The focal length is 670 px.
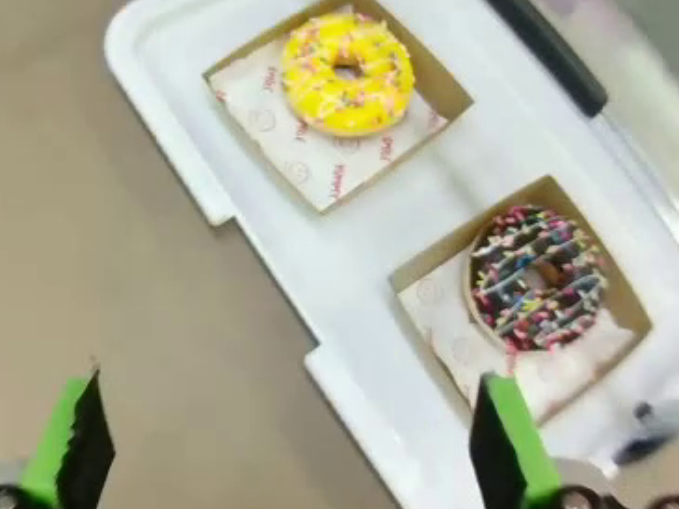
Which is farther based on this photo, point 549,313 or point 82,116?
point 82,116

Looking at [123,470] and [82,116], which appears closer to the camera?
[123,470]

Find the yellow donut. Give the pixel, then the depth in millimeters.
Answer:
(348, 75), 476 millimeters

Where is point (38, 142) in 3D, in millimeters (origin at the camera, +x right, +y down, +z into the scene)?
(-212, -78, 435)

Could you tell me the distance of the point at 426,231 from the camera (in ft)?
1.48

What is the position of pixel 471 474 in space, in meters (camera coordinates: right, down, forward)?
(0.085, 0.139, 0.404)

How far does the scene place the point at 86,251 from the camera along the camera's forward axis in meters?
0.42

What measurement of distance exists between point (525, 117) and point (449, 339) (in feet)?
0.60

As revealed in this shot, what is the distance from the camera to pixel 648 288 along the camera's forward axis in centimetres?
46.0

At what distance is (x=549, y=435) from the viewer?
40.1cm

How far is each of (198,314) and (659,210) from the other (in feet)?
0.91

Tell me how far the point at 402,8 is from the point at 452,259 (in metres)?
0.21

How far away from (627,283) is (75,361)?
0.37m

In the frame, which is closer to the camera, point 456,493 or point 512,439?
point 512,439

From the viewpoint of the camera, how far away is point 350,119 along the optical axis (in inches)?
17.24

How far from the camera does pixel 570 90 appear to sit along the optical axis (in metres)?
0.28

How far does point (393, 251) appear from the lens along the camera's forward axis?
1.456 ft

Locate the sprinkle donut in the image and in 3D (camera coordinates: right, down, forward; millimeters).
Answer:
(536, 277), at (127, 16, 420)

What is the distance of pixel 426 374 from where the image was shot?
0.42m
